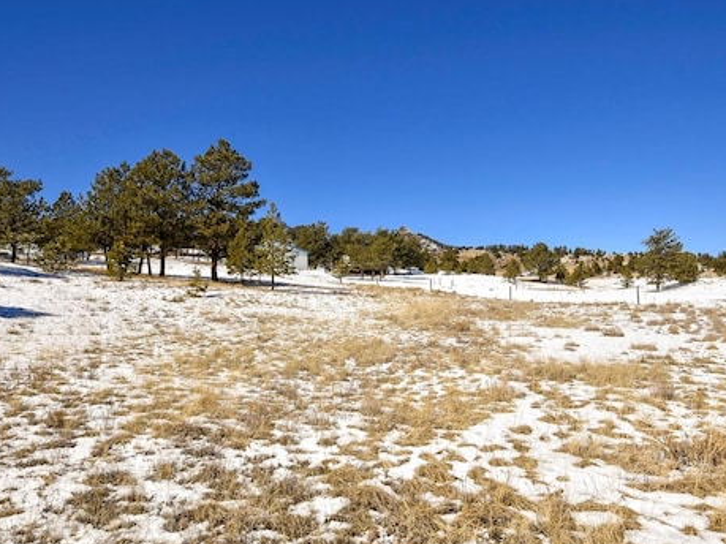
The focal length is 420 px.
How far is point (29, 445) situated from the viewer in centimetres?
724

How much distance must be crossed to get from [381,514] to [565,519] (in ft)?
7.19

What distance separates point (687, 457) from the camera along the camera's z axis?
5992 mm

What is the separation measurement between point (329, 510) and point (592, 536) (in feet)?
10.1

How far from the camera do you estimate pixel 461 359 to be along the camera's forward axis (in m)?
13.7

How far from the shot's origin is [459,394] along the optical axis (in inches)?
392

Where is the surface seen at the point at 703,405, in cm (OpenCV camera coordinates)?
(750, 296, 821)

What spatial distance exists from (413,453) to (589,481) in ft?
8.93

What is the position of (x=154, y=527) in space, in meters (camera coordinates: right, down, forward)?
(-2.33, 2.92, 4.92)

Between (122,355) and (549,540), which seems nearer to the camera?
(549,540)

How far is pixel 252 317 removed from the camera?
24.0m

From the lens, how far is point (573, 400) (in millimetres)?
9138

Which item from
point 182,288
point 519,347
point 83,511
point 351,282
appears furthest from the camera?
point 351,282

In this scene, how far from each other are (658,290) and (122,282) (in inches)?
2493

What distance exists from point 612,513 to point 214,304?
25744mm

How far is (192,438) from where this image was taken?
7575 millimetres

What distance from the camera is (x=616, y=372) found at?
1080cm

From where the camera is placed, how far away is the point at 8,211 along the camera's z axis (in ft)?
145

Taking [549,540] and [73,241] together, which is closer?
[549,540]

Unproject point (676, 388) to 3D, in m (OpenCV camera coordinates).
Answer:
(8.02, 2.99, 9.63)

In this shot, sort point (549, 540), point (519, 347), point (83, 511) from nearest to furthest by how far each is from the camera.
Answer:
point (549, 540), point (83, 511), point (519, 347)

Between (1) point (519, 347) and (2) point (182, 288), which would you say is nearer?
(1) point (519, 347)

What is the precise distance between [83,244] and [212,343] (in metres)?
34.2
